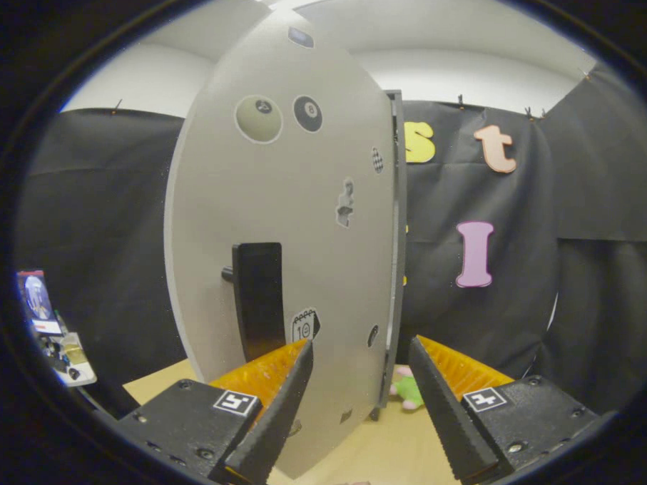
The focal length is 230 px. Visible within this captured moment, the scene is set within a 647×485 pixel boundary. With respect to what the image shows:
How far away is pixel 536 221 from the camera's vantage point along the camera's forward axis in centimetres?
62.9

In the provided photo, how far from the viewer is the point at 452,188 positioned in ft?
2.660

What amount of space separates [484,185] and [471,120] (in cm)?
37.7

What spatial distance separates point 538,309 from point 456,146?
0.909 metres

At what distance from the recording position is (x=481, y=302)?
2.491ft

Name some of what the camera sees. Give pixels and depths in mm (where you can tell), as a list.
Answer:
- screen [46, 327]
- light wooden board [380, 447]
- white ceiling [460, 34]
- small pink-and-green soft toy [408, 389]: 472 mm
- black rectangular handle [257, 298]

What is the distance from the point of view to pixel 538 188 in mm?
609

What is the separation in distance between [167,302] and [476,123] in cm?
176.2

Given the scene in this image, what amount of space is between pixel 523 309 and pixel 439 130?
0.983 meters

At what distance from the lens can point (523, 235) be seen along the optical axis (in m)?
0.664

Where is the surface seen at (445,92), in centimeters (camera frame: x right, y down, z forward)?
(57.4, -89.3, 78.3)

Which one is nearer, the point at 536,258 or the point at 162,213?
the point at 536,258

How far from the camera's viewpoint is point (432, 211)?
85.8 cm

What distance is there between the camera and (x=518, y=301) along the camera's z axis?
671mm

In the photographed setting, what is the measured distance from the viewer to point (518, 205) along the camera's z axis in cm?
66.9

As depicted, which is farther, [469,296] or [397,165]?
[469,296]

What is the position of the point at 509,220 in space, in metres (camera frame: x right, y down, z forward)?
(0.741, -0.112, 0.696)
